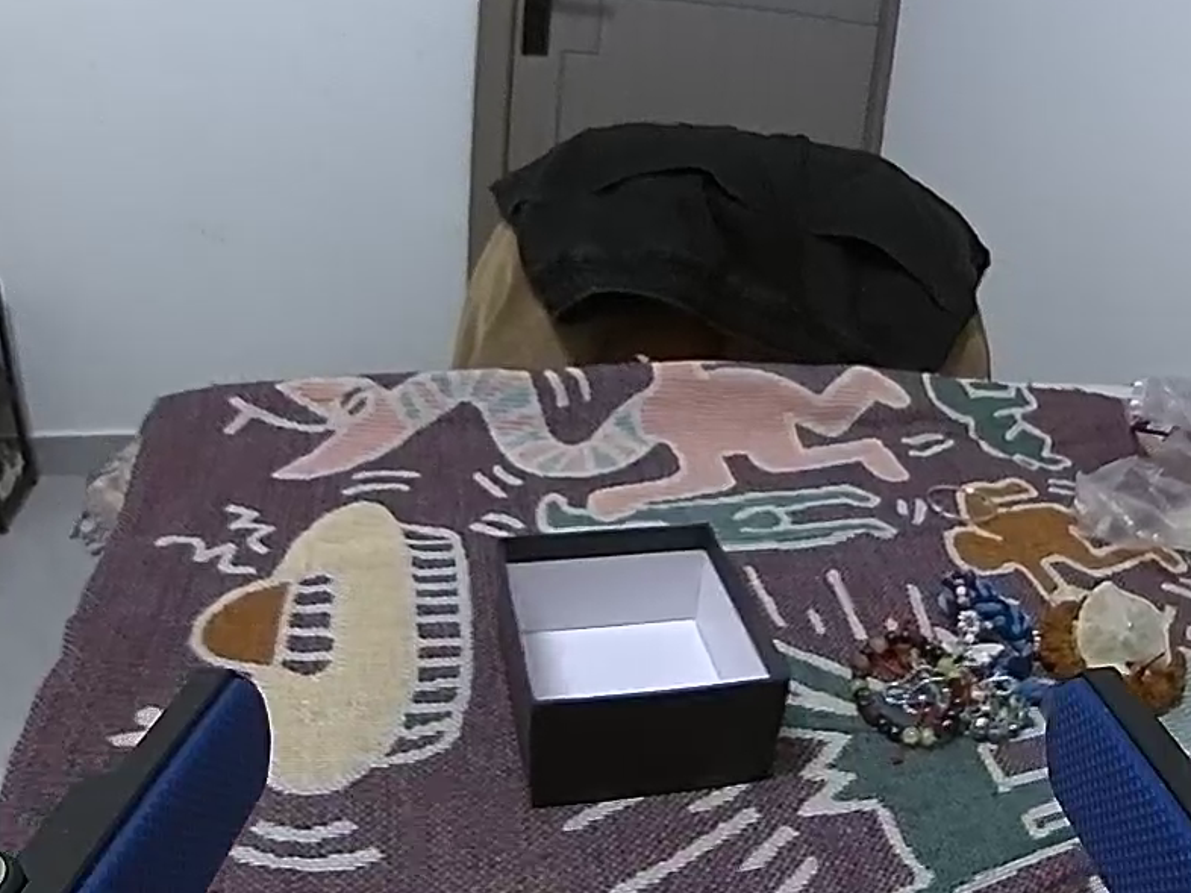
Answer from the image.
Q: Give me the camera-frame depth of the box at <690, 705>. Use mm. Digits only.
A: 346
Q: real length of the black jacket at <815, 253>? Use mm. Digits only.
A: 496
